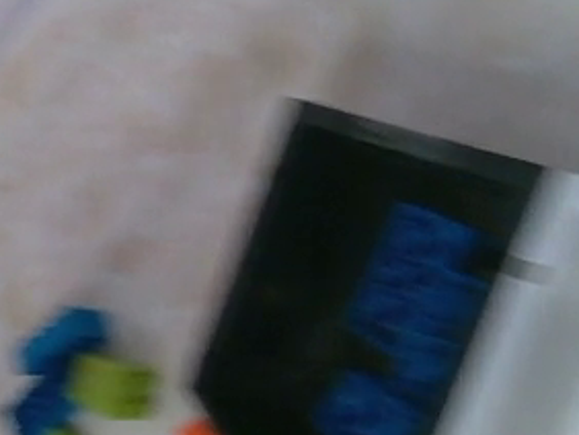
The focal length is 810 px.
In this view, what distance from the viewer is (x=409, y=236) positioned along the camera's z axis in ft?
1.232

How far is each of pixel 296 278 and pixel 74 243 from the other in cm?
23.6

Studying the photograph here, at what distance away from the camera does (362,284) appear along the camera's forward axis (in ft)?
1.269

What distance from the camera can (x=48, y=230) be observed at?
22.80 inches

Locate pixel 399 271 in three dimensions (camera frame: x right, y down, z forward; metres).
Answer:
(0.048, 0.025, 0.375)

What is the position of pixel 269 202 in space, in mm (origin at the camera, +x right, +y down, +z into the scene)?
(-9, -7, 353)

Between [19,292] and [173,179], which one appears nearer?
[173,179]

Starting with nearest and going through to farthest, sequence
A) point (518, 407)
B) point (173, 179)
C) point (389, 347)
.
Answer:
point (518, 407) → point (389, 347) → point (173, 179)

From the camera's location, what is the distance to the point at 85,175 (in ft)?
1.845

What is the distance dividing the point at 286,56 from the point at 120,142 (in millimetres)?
142

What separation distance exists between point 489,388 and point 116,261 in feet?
0.998

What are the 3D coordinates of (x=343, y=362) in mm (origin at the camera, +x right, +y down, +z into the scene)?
(24, 68, 386)

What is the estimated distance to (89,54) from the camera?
0.581 m

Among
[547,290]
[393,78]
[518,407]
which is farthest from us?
[393,78]

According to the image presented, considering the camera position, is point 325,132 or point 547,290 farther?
point 325,132

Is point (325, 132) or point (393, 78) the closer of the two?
point (325, 132)

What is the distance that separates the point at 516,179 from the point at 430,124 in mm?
117

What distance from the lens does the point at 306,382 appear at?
0.396 meters

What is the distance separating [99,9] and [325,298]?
308 mm

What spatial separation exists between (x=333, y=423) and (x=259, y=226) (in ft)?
0.332

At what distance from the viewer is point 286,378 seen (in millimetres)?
397

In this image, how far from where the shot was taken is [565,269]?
0.919 feet

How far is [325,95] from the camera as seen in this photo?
447mm
